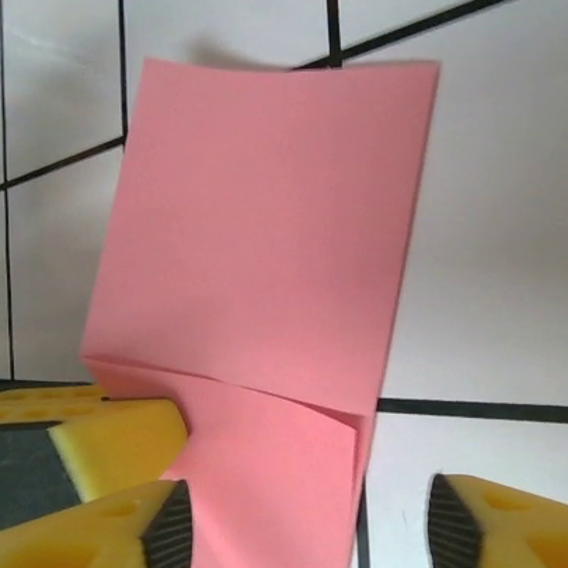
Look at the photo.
* **jaws-to-paper @ (253, 261) translation:** 1.7 cm left, 0.5 cm up, 9.7 cm forward
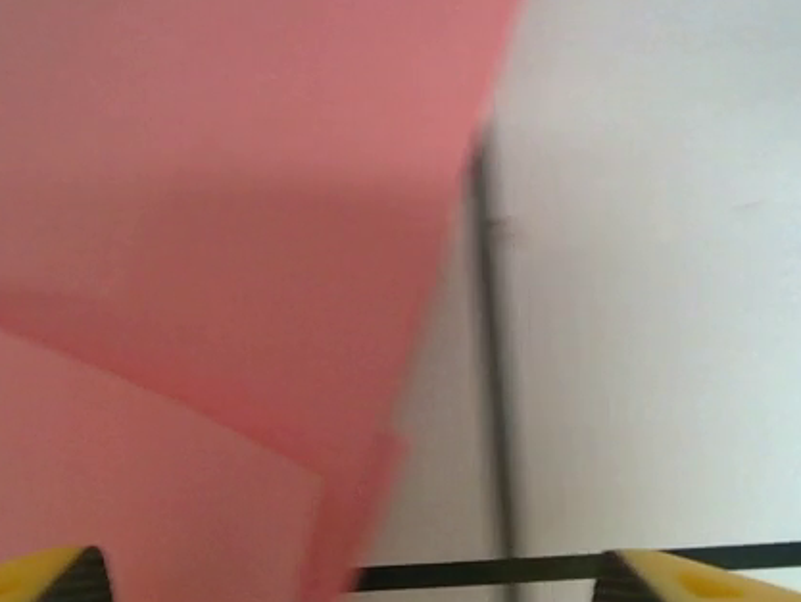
* **jaws-to-paper @ (166, 166) translation:** 3.2 cm left, 3.6 cm up, 5.9 cm forward
